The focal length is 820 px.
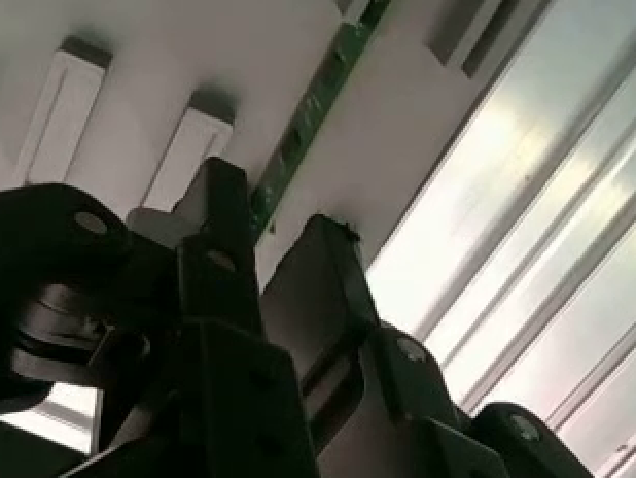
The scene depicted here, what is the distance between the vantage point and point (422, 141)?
30.1cm

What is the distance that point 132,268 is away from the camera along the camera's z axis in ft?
0.371

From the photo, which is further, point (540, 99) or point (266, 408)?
point (540, 99)

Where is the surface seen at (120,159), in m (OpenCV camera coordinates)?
(-0.072, -0.029, 0.292)

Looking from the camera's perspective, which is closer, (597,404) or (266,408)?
(266,408)

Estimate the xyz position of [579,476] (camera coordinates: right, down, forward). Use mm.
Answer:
(36, 34, 118)

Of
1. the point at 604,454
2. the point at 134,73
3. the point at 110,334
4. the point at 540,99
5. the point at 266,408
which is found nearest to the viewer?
the point at 266,408

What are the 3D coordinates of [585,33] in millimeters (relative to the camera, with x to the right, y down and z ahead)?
(90, -70, 294)

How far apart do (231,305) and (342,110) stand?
0.191 meters

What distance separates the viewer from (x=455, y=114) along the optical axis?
0.978 feet

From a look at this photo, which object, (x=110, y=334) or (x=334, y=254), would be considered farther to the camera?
(x=334, y=254)

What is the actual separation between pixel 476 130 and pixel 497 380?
118 millimetres

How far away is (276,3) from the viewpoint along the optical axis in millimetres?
272

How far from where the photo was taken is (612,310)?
35.0cm

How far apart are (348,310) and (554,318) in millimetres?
238

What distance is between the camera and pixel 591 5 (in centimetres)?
28.9

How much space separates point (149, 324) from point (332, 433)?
0.034 m

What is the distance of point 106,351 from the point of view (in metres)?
0.108

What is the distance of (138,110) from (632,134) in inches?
7.03

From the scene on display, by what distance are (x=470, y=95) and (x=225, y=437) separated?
0.769ft

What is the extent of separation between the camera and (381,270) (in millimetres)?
334

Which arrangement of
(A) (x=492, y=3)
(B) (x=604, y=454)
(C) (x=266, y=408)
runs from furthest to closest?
(B) (x=604, y=454) → (A) (x=492, y=3) → (C) (x=266, y=408)

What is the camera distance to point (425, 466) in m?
0.096
